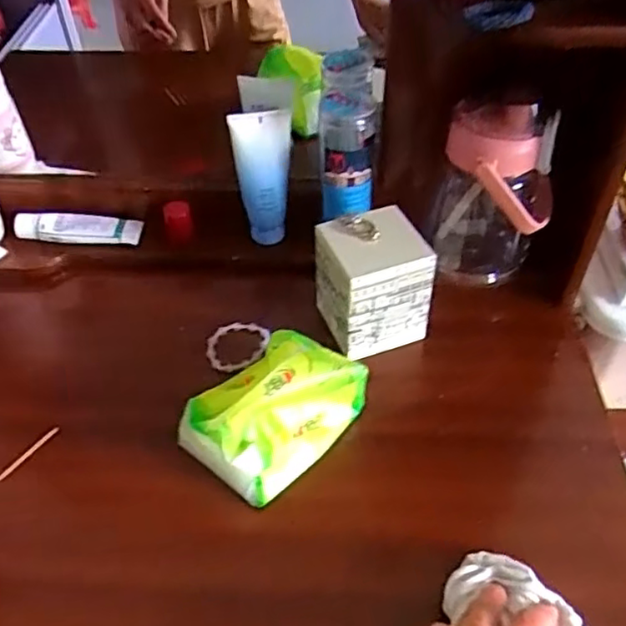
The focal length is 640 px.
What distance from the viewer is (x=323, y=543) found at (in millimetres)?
482

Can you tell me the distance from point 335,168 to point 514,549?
35.5 centimetres

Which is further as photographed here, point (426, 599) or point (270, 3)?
point (270, 3)

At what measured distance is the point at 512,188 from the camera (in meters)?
0.57

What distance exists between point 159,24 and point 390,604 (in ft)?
2.67

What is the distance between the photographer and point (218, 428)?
46.4cm

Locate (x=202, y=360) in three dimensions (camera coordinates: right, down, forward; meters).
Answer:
(-0.105, 0.045, 0.602)

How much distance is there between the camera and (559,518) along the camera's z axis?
19.10 inches

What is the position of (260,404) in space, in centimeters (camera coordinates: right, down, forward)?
(-3.9, 6.9, 47.9)

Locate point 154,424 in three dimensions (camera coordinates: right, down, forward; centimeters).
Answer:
(-13.6, 9.6, 54.8)

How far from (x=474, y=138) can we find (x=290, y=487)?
1.097ft

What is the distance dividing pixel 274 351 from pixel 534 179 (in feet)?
0.92

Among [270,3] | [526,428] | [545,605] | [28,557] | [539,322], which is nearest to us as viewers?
[545,605]

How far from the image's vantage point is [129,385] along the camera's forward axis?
0.59 m

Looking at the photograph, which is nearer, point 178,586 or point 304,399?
point 178,586

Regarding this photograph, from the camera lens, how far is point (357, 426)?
0.55m

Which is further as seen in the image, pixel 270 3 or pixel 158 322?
pixel 270 3

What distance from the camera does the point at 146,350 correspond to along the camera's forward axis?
2.020ft

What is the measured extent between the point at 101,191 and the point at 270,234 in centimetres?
19.6

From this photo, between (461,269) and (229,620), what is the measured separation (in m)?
0.39

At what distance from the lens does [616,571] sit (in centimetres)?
45.9

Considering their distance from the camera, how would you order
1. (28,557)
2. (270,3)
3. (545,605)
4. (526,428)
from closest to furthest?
(545,605)
(28,557)
(526,428)
(270,3)

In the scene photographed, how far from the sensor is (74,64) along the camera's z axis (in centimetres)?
101.1
